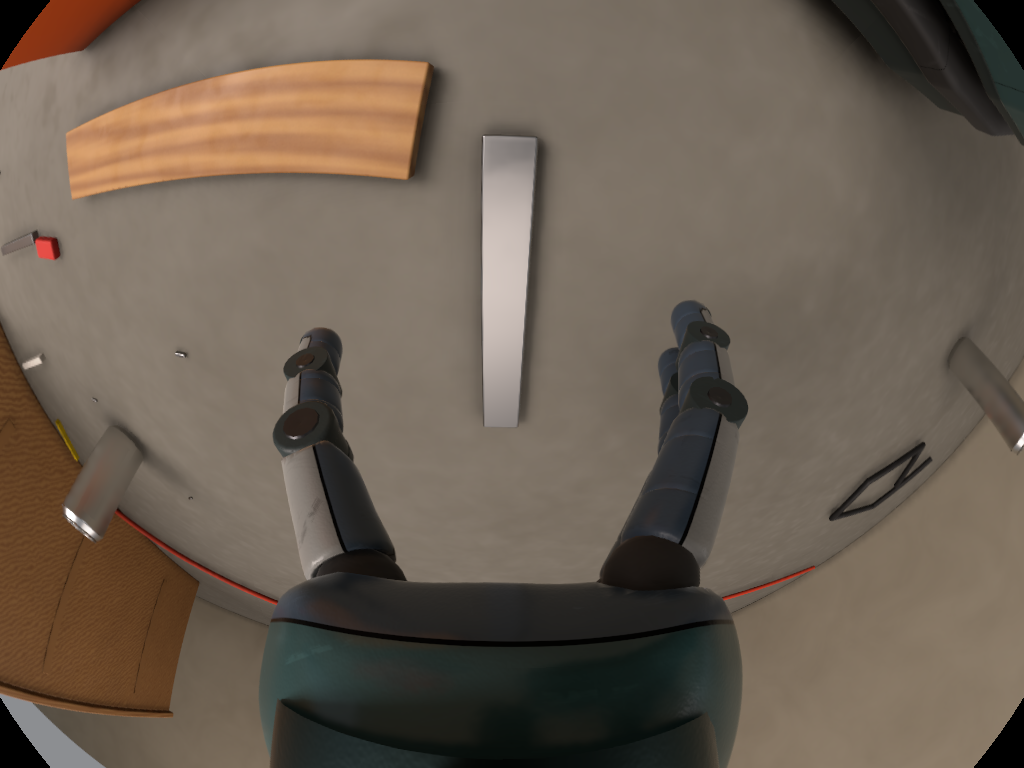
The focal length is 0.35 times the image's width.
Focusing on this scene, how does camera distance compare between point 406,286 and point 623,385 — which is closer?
point 406,286

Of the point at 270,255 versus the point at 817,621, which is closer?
the point at 270,255

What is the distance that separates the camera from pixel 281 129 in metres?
0.16

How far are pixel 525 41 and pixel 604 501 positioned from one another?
519 mm

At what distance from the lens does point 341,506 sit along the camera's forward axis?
0.200ft

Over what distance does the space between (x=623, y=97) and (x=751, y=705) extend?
7.593ft

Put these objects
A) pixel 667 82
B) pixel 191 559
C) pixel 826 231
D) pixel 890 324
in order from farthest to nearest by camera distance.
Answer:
pixel 191 559 > pixel 890 324 > pixel 826 231 > pixel 667 82

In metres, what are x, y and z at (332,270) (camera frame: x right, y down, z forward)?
(-0.144, -0.091, 0.256)

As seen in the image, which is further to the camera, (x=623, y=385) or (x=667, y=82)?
(x=623, y=385)

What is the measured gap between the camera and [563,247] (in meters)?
0.25

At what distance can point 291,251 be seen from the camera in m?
0.24

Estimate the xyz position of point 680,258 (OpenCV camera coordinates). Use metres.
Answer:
(0.133, -0.099, 0.253)

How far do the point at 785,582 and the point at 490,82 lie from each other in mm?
1970

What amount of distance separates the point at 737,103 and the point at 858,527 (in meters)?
1.49

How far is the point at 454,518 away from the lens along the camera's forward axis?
0.51m

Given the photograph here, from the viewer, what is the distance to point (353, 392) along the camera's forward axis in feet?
1.12

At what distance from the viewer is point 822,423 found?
396mm

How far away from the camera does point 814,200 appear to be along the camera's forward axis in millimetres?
205

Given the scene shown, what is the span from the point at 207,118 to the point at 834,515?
124.7cm

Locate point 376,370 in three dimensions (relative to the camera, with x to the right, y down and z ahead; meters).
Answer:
(-0.127, -0.013, 0.324)

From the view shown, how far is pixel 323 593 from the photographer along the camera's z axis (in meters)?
0.04

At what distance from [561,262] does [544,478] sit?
0.28 m

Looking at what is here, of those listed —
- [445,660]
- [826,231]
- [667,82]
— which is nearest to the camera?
[445,660]
